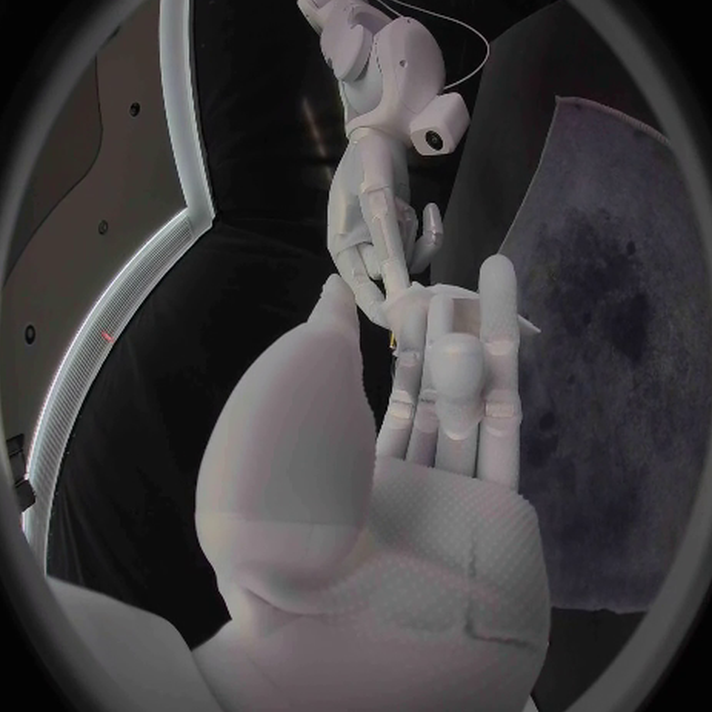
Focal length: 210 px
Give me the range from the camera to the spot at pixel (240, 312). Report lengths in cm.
92.9 centimetres or so.
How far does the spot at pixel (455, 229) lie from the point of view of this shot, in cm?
45.4 centimetres.
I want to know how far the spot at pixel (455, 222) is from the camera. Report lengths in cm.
45.8 centimetres.
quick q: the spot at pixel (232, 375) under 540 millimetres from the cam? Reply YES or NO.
NO
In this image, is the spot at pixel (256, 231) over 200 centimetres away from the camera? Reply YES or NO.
NO
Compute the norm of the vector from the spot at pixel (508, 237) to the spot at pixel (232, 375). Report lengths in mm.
It's about 956 millimetres.
